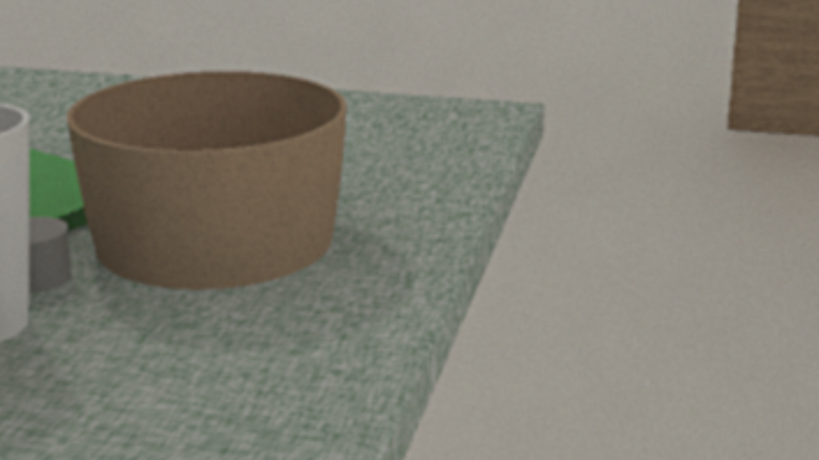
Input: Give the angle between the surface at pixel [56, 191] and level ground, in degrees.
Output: 0 deg
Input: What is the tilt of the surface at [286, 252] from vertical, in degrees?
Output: 9 deg
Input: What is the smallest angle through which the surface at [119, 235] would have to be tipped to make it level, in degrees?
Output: 82 deg
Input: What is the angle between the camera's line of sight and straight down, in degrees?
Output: 67 deg
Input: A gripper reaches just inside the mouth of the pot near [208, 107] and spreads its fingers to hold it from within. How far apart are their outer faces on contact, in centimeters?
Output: 15.5 cm
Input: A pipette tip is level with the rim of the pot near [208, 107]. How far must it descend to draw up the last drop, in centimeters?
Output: 8.2 cm
